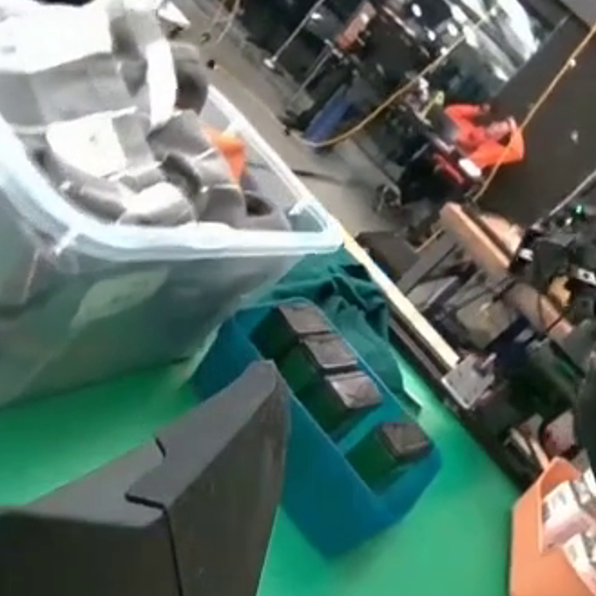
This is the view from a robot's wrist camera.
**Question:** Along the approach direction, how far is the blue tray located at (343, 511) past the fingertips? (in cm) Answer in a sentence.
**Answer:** The gripper's remaining advance to be level with the blue tray located at (343, 511) is 22.3 cm.

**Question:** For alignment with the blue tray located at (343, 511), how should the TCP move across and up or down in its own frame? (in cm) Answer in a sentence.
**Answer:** To center the blue tray located at (343, 511) on the tool axis, the gripper moves 3.5 cm to the left and 22.0 cm down.

